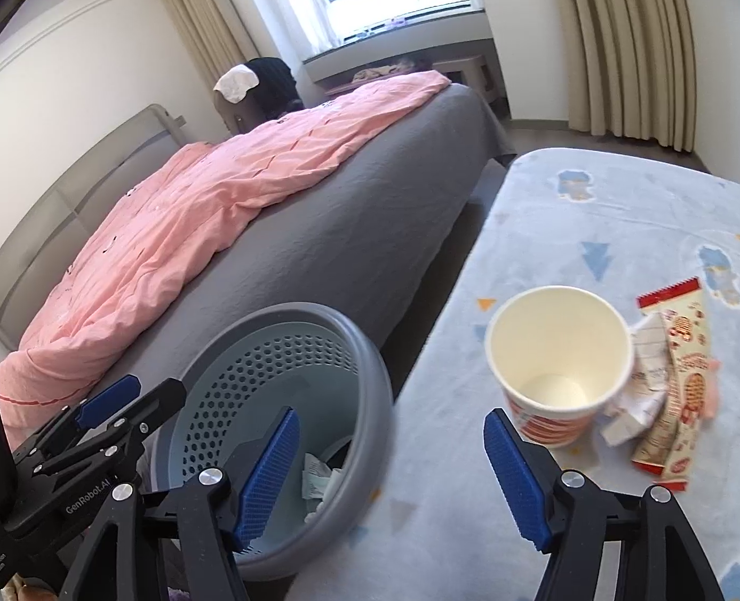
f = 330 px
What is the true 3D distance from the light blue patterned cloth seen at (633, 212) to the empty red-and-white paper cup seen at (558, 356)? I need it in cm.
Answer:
The distance is about 25.6 centimeters.
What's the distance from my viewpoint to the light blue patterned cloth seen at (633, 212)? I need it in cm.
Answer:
It's about 27.2 centimeters away.
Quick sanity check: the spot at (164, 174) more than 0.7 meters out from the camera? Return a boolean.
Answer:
True
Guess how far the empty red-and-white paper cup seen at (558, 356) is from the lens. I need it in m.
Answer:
Somewhere near 0.162 meters.
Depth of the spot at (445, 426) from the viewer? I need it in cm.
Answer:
The camera is 20.5 centimeters from the spot at (445, 426).
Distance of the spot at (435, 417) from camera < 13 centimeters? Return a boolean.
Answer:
False
